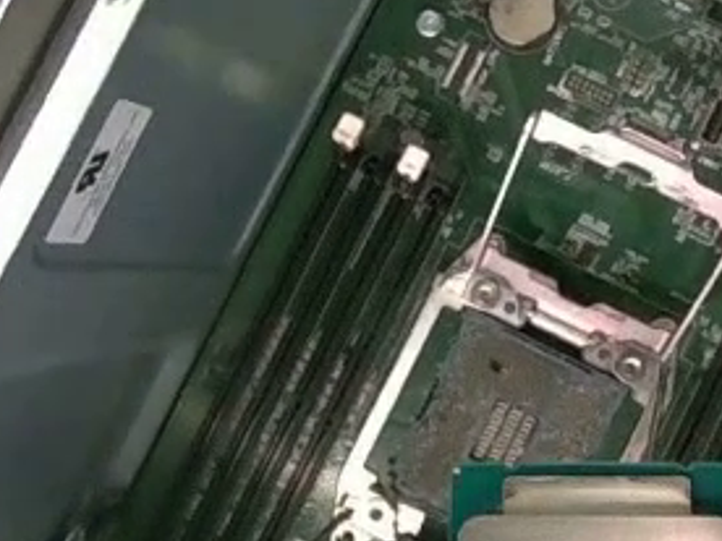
What depth would a depth sensor at the camera report for the spot at (108, 45)?
a. 29.9cm
b. 16.7cm
-> b
Report the depth value at the spot at (391, 469).
a. 30.6cm
b. 6.5cm
c. 14.1cm
-> a
How distant is the spot at (655, 84) from the spot at (291, 364)?
a. 40.1cm
b. 7.8cm
c. 23.2cm
d. 13.4cm
-> d
What's the distance from my viewpoint to the spot at (655, 84)?
a. 16.4cm
b. 29.4cm
-> b
how far apart the spot at (108, 45) and the spot at (124, 121)
a. 4.0cm
b. 1.1cm
c. 0.6cm
d. 2.1cm
-> a
